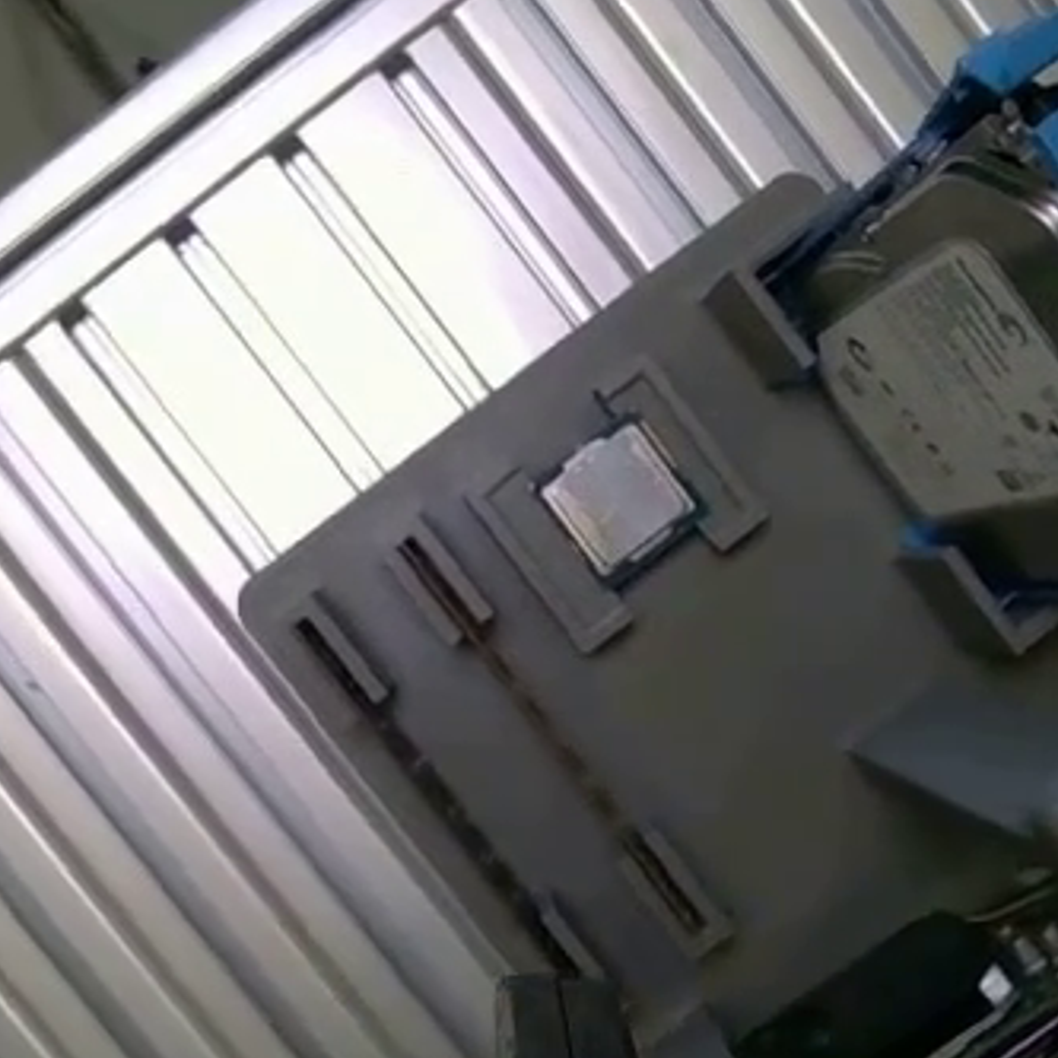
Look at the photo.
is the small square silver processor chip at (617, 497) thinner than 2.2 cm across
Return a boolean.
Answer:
false
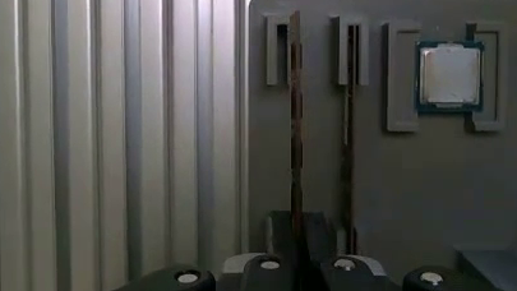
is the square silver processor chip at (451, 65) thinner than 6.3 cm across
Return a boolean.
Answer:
true
